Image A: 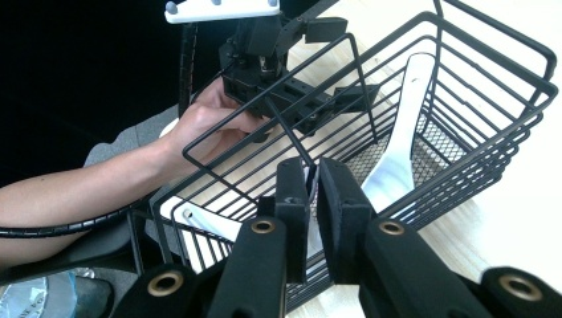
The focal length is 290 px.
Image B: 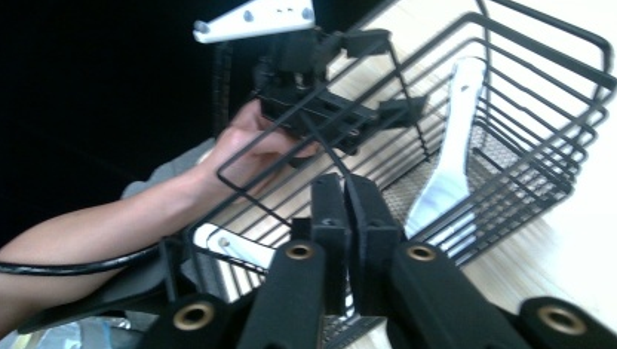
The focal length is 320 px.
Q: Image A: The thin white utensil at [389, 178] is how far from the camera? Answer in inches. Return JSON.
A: {"value_in": 8}
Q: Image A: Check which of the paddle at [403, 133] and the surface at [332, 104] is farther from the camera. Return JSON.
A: {"value": "surface at [332, 104]"}
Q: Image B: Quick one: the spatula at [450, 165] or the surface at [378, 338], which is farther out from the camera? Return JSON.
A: {"value": "surface at [378, 338]"}
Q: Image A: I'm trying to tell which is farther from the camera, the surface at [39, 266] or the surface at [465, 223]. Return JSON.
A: {"value": "surface at [39, 266]"}
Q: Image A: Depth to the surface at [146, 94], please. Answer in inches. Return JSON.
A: {"value_in": 45}
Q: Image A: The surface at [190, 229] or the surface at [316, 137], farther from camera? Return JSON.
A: {"value": "surface at [316, 137]"}
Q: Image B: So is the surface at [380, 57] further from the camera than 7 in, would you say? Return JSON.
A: {"value": true}
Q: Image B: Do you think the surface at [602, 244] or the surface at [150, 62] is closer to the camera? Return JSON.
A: {"value": "surface at [602, 244]"}
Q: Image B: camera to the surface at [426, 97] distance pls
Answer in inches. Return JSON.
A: {"value_in": 9}
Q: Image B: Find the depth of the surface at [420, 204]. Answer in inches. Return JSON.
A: {"value_in": 8}
